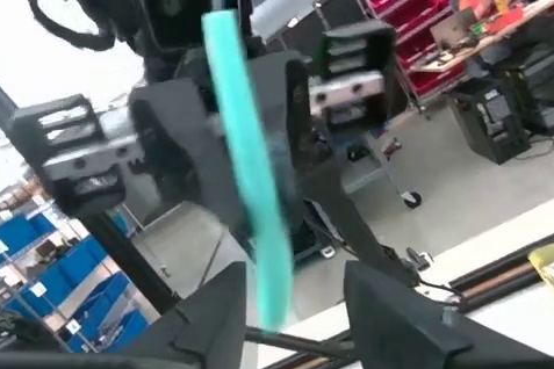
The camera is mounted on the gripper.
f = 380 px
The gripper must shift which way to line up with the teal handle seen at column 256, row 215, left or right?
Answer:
Left
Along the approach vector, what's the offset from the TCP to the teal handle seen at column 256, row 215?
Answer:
About 1.7 cm
